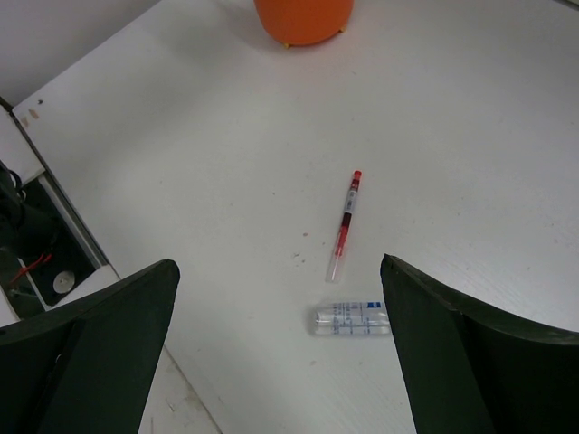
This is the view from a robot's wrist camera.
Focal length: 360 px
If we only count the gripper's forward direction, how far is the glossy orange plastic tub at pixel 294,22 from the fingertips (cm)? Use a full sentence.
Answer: The approach-axis offset between the TCP and the glossy orange plastic tub at pixel 294,22 is 44.0 centimeters.
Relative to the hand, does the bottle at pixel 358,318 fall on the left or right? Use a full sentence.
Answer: Relative to my fingers, the bottle at pixel 358,318 is on my right.
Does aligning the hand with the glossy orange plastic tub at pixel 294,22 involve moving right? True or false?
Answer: true
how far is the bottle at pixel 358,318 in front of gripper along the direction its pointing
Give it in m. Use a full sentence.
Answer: The forward distance from the fingertips along the tool axis to the bottle at pixel 358,318 is 0.072 meters.
